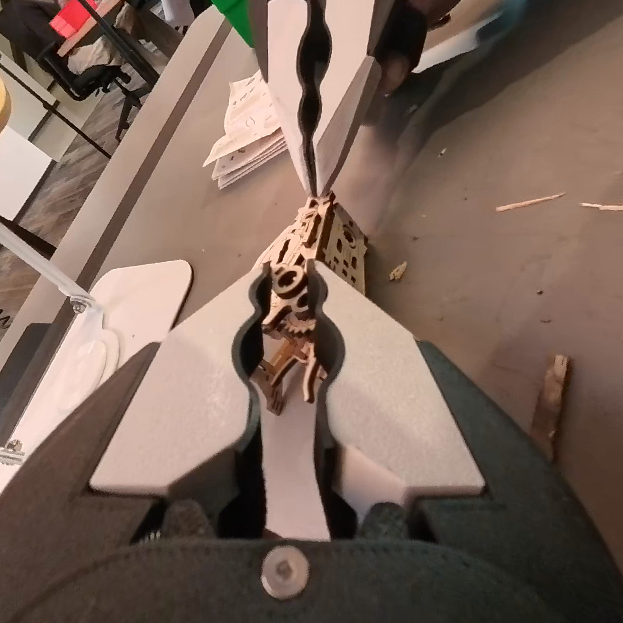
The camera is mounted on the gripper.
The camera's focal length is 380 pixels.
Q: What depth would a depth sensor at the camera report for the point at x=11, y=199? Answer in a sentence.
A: The point at x=11, y=199 sits about 377.6 centimeters away.
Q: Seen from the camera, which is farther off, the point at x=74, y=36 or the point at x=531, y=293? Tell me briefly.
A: Farther: the point at x=74, y=36
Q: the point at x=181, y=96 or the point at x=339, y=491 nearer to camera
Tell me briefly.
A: Going with the point at x=339, y=491.
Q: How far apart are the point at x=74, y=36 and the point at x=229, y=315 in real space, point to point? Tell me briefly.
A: Approximately 273.6 centimeters.
